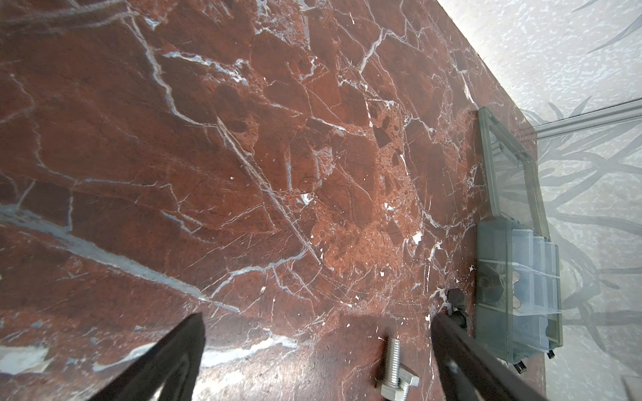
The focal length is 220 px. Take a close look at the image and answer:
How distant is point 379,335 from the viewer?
242 millimetres

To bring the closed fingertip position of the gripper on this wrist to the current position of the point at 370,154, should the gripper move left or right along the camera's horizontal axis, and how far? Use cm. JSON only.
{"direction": "right", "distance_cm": 5.7}

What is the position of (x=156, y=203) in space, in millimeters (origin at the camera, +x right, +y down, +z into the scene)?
(-103, 2, 142)

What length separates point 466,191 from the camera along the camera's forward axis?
1.254 feet

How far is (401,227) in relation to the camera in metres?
0.277

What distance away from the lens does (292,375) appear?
18.4cm

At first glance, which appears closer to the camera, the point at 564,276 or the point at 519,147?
the point at 519,147

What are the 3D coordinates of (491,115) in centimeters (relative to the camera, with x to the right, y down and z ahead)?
(33.4, -15.4, 43.9)

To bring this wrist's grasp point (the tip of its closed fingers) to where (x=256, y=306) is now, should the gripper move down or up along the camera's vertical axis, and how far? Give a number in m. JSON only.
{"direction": "down", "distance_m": 0.026}

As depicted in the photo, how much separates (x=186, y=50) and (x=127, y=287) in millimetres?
150

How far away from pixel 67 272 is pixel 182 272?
5.3cm

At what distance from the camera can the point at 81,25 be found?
0.420 feet

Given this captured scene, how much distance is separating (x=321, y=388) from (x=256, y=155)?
19.7 centimetres

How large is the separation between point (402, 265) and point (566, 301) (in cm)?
64.3

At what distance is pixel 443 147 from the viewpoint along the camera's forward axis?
1.146 feet

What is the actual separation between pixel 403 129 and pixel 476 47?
13.00 inches

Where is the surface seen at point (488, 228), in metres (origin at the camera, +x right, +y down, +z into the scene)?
(0.285, 0.046, 0.381)

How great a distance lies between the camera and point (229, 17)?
176mm

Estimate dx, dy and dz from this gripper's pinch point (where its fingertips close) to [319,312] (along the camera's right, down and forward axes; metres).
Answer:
(-0.001, 0.045, 0.108)

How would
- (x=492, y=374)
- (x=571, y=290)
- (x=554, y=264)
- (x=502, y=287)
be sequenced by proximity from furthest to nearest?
1. (x=571, y=290)
2. (x=554, y=264)
3. (x=502, y=287)
4. (x=492, y=374)

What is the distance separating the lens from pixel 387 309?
0.828ft

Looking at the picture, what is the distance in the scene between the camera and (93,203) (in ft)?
0.412

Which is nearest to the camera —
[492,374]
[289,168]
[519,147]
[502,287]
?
[492,374]

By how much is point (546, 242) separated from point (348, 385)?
1.546 feet

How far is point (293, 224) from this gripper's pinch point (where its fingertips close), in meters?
0.106

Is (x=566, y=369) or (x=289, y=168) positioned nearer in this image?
(x=289, y=168)

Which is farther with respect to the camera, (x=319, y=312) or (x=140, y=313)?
(x=319, y=312)
